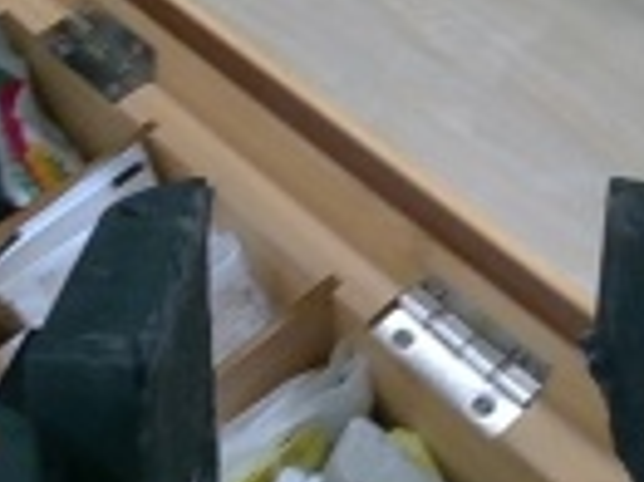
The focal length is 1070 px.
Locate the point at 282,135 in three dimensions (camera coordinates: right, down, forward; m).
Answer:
(-0.010, -0.026, 0.264)

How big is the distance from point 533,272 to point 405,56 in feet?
0.18

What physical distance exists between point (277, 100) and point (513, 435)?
99 millimetres

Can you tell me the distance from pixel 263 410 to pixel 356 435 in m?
0.02

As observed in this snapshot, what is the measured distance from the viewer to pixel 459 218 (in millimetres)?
240

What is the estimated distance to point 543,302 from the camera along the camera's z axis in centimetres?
22.6

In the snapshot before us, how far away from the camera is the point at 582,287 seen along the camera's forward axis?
227mm

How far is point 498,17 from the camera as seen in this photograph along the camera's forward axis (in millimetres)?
215

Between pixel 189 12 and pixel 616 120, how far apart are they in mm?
128

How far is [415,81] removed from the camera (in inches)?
9.36

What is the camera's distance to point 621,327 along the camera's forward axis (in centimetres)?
8.7

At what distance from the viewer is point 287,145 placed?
0.863ft

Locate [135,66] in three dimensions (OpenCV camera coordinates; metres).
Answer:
(-0.052, -0.049, 0.294)

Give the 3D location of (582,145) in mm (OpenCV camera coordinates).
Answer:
(52, -19, 211)

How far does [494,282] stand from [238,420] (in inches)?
2.61

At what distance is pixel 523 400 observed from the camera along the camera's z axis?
0.23m

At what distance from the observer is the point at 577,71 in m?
0.21
